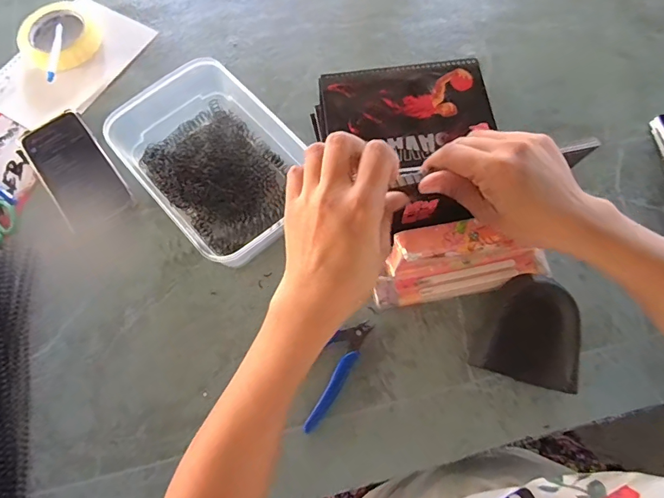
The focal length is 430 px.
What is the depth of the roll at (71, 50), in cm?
61.6
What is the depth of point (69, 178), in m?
0.527
